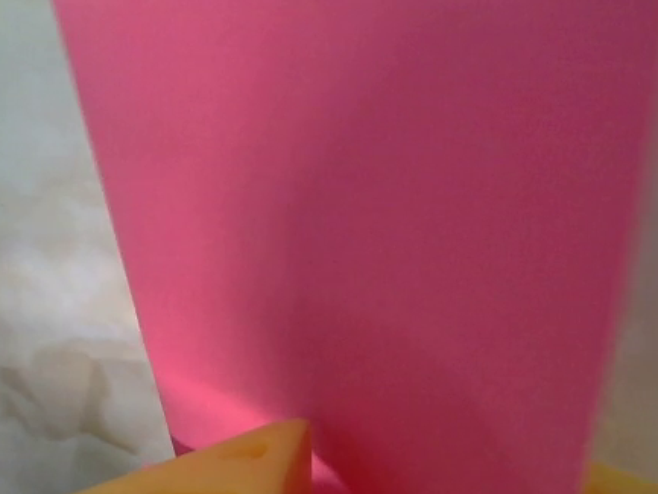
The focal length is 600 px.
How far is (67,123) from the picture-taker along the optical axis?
12.2cm

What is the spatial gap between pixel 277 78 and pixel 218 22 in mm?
14

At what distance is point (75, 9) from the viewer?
0.368 ft

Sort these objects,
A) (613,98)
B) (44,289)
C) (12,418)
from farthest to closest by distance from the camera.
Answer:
1. (12,418)
2. (44,289)
3. (613,98)

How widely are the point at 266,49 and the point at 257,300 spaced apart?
45 millimetres

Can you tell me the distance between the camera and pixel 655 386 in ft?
0.278

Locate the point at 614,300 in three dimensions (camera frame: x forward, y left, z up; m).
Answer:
(0.083, -0.041, -0.008)

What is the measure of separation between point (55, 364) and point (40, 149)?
5.2 centimetres

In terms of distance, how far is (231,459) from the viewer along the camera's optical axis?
0.078 metres

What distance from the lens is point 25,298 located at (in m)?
0.144

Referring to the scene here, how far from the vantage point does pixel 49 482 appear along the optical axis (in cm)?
16.3

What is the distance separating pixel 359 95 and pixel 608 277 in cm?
4.5

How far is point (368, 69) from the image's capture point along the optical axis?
88 mm

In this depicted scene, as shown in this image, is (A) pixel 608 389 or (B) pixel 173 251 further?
(B) pixel 173 251

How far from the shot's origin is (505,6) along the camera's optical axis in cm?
7.7

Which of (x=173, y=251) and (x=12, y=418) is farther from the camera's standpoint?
(x=12, y=418)

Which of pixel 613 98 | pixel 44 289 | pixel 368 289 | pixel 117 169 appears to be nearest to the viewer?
pixel 613 98

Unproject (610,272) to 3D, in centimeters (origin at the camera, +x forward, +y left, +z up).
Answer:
(8.2, -4.0, -0.4)

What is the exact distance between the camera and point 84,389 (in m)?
0.145

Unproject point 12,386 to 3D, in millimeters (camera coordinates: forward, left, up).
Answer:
(158, 80, -35)

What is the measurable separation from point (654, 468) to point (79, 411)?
0.124 m

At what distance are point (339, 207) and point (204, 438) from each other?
0.064 metres

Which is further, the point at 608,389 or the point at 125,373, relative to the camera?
the point at 125,373
